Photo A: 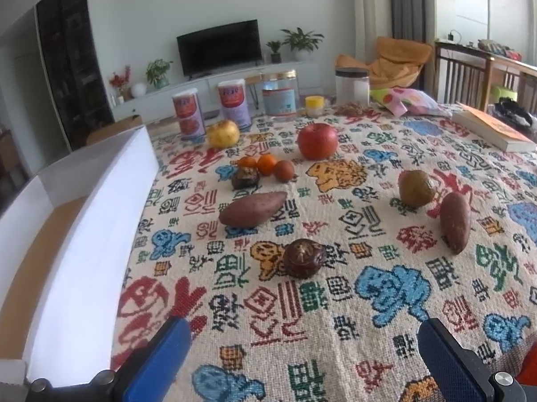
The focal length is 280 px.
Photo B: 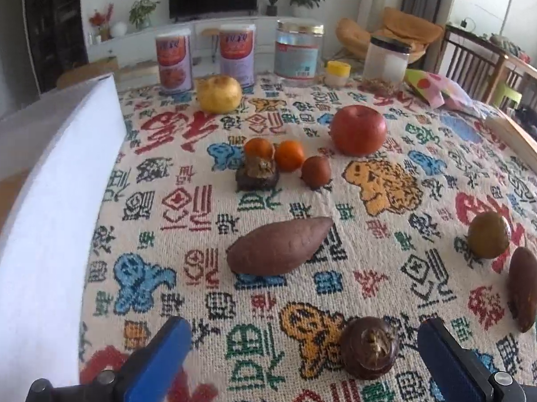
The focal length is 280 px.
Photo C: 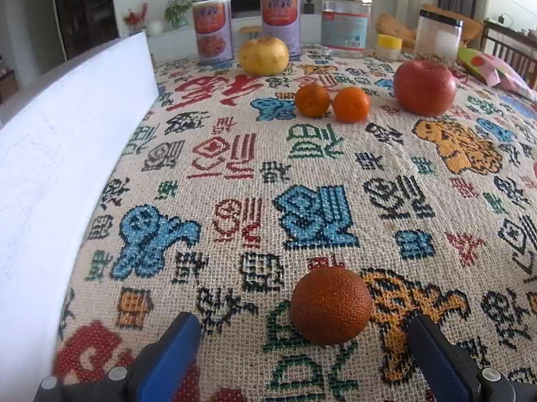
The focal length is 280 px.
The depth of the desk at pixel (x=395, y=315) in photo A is 22.3 cm.
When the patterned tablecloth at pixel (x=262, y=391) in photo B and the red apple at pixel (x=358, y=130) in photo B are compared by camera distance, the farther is the red apple.
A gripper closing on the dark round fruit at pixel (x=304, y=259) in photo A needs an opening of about 3.9 cm.
